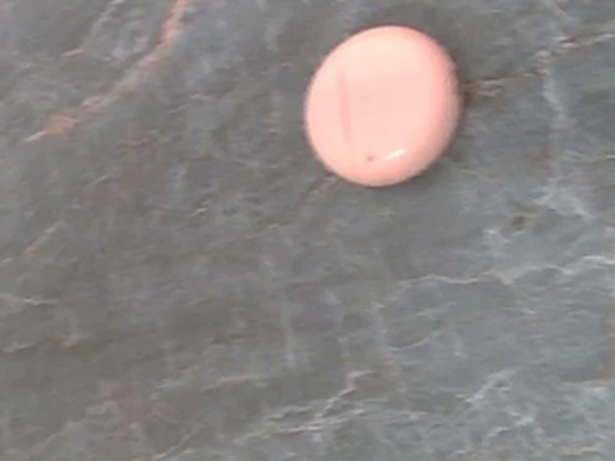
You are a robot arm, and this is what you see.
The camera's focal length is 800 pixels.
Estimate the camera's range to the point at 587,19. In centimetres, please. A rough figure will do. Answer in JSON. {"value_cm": 24}
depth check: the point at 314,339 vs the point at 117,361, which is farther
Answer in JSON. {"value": "point at 117,361"}
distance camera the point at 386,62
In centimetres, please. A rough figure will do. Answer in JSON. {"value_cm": 25}
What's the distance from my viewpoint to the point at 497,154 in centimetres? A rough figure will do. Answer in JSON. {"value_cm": 25}
